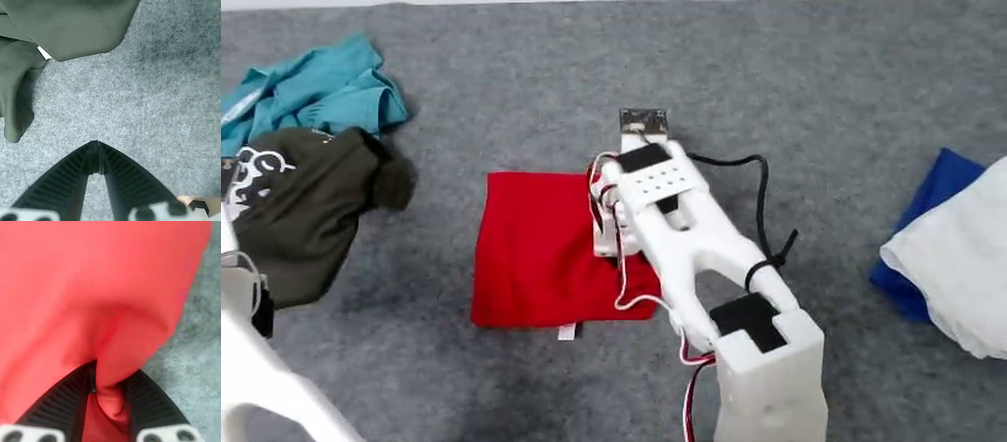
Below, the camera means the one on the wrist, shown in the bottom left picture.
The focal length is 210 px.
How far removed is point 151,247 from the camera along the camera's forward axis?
9.8 cm

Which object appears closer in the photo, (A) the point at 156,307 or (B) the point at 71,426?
(B) the point at 71,426

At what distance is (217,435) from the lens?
0.151 metres

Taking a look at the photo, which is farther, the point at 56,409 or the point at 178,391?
the point at 178,391

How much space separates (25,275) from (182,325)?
0.090 m

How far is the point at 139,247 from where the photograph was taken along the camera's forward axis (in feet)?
0.323

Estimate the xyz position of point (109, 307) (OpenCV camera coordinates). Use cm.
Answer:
(0.0, -1.3, 11.3)

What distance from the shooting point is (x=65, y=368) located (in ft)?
0.450

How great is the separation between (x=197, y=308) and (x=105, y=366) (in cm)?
6.1

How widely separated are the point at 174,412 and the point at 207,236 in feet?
0.268

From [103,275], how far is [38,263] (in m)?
0.035

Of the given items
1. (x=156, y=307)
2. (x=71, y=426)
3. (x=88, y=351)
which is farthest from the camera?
(x=88, y=351)

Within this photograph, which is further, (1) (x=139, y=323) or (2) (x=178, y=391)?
(2) (x=178, y=391)

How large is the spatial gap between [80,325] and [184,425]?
0.247 feet

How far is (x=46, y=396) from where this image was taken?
0.313 ft

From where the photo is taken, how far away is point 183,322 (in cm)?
11.5

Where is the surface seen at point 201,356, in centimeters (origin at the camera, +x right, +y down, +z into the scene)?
(5.6, 1.5, 12.5)

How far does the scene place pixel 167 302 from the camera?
0.350ft

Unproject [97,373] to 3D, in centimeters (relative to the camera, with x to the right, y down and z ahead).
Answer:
(-0.7, 2.4, 11.9)

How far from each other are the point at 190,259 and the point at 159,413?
0.072 m

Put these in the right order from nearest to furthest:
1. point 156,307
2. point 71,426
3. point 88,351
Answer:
point 71,426 → point 156,307 → point 88,351

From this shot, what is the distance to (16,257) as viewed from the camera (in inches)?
4.37

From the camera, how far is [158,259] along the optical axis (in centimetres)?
9.9
